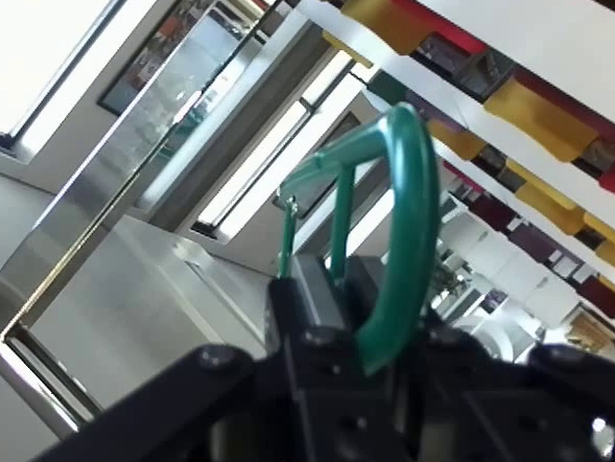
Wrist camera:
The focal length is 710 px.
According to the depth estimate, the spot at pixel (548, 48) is 2.23 metres from the camera.
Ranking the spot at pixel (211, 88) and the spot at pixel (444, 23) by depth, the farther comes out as the spot at pixel (444, 23).
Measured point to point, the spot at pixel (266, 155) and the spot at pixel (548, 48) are 4.82 metres apart.
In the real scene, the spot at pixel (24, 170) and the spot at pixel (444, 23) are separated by 3.13 metres, point to point.
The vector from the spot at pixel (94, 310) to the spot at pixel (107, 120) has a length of 1.67 metres.
